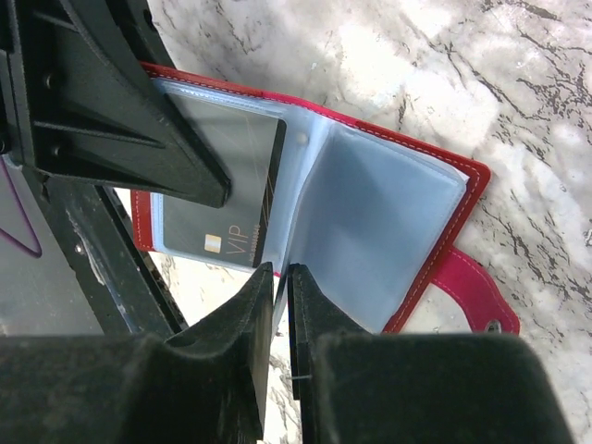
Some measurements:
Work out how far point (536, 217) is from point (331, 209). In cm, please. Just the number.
8.3
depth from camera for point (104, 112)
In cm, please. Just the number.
14.7
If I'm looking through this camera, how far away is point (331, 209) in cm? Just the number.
16.3
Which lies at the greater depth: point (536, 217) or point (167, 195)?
point (167, 195)
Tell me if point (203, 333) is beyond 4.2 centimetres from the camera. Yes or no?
Yes
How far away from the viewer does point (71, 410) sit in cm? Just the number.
3.0
